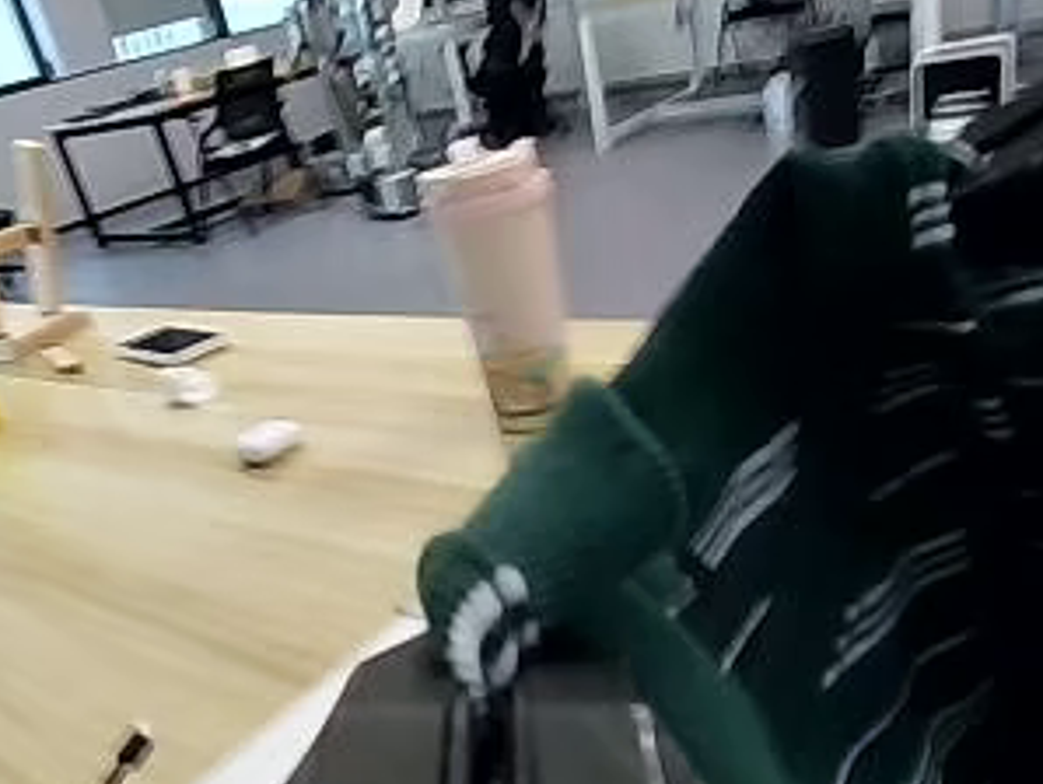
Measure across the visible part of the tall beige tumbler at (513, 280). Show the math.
True size ~ 6.7 cm
Opposite edges: (459, 299), (558, 266)
Apparent size = sqrt((558 - 459)**2 + (299 - 266)**2) = 104 px
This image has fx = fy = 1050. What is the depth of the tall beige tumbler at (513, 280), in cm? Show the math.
Distance = focal length * true size / apparent size = 1050 * 6.7 / 104 = 67.6 cm
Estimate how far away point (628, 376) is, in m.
0.114
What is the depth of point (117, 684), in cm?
55.5
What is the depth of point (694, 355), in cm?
11.7
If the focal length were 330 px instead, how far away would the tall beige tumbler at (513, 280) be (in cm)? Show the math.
Distance = focal length * true size / apparent size = 330 * 6.7 / 104 = 21.3 cm
